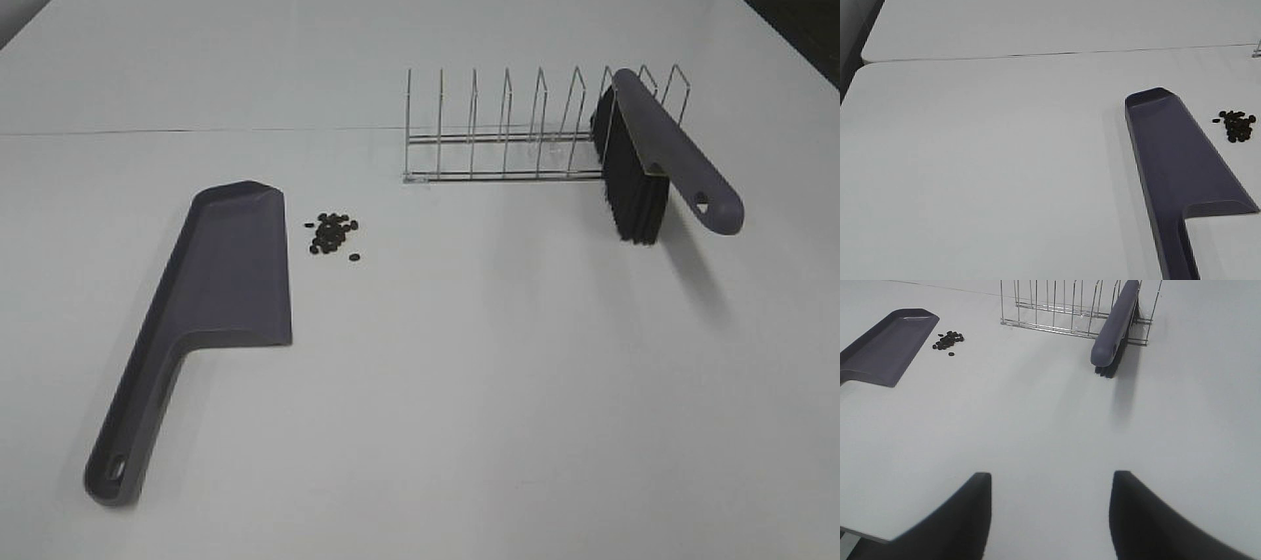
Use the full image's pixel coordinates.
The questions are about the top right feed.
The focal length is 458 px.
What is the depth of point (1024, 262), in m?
0.44
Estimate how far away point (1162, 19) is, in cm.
75.9
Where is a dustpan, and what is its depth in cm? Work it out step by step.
Position in the image: (1184, 180)
Endpoints: (1150, 220), (1250, 197)
Size in pixels = √((1250 − 1150)² + (220 − 197)²) = 103 px
Physical size ≈ 11.4 cm
Depth = focal length × physical size ÷ size in pixels = 458 × 11.4 ÷ 103 = 50.7 cm
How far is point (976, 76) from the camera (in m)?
0.66
